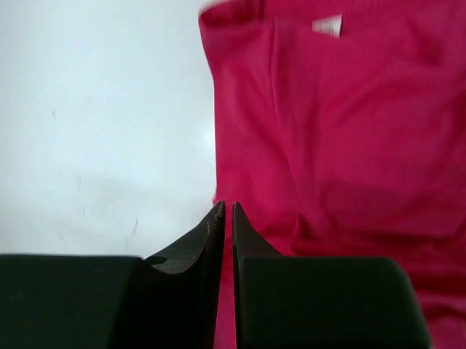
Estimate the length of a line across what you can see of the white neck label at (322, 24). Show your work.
Real span ≈ 2.2 cm
Opposite edges: (312, 23), (341, 26)
Span in pixels = √((341 − 312)² + (26 − 23)²) = 29 px
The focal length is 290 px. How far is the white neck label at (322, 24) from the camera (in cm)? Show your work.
Distance from the camera = focal length × real span ÷ span in pixels = 290 × 2.2 ÷ 29 = 22.0 cm
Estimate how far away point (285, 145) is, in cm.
23.0
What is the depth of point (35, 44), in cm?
37.8
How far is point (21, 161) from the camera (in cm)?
41.8
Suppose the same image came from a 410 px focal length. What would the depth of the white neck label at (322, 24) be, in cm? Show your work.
Distance from the camera = focal length × real span ÷ span in pixels = 410 × 2.2 ÷ 29 = 31.1 cm
